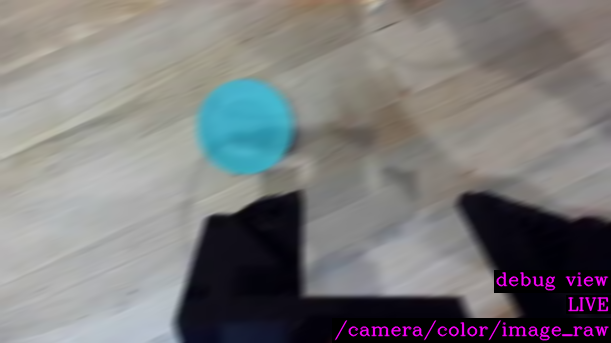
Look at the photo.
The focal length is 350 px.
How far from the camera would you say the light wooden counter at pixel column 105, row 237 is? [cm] Approx. 42.4 cm
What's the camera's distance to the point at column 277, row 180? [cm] Approx. 43.1 cm
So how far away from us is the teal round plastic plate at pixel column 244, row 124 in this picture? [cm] Approx. 42.3 cm
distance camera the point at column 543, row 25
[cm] Approx. 44.0 cm
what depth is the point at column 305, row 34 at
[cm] Approx. 42.9 cm
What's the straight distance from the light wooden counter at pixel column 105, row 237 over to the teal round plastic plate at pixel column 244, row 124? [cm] Approx. 21.9 cm
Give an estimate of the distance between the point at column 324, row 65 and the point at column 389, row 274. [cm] Approx. 27.5 cm
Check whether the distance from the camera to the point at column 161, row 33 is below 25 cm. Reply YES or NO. NO
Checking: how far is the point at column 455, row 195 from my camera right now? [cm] Approx. 43.9 cm
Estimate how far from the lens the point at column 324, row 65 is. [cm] Approx. 43.0 cm
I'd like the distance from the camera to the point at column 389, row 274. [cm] Approx. 43.8 cm
